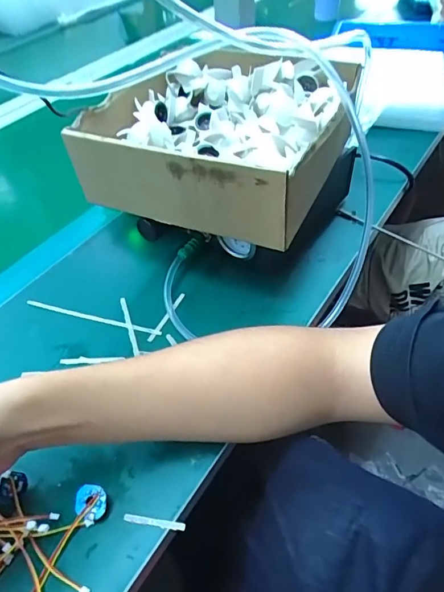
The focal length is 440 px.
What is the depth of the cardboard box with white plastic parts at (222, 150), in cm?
39.0
